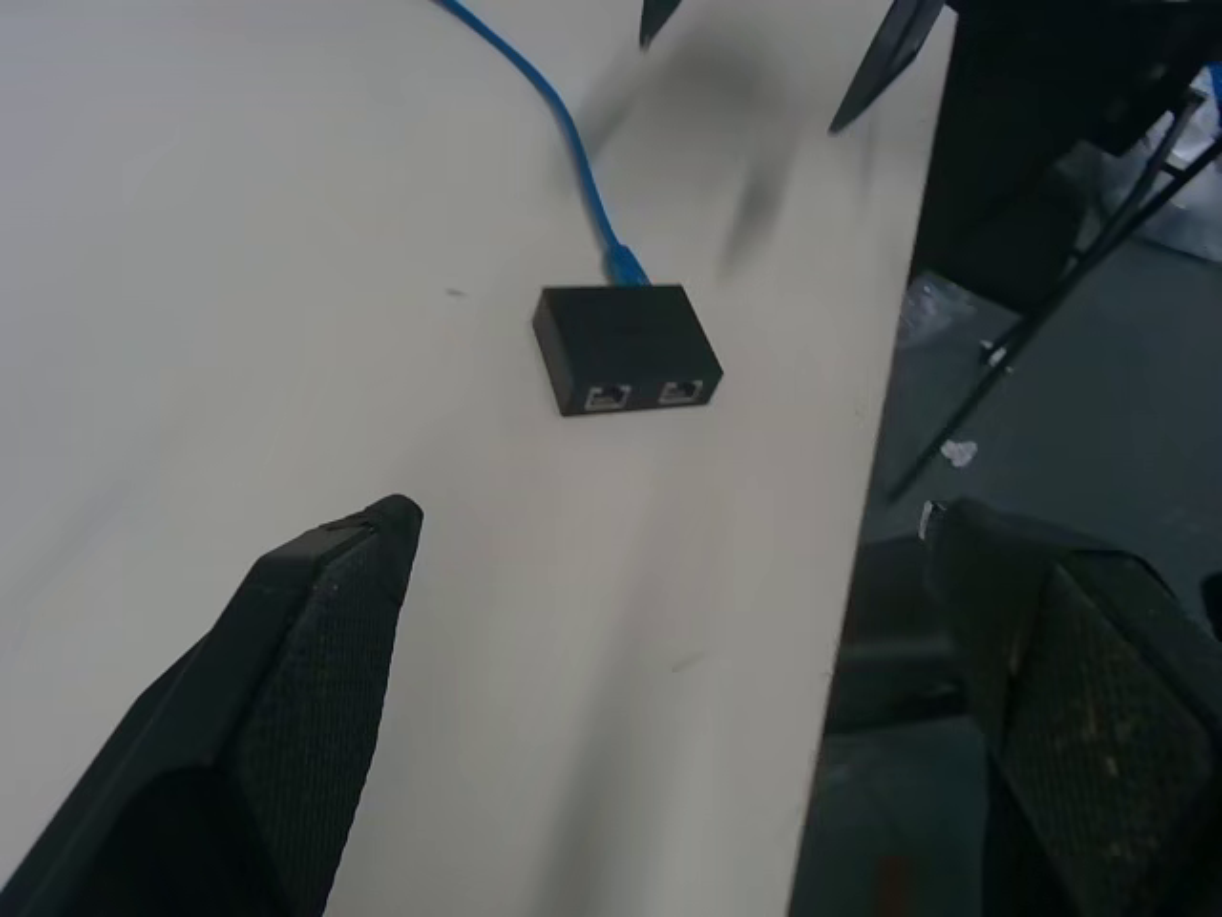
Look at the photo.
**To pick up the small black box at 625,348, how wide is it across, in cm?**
~5.6 cm

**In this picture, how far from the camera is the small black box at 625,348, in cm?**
~24.6 cm

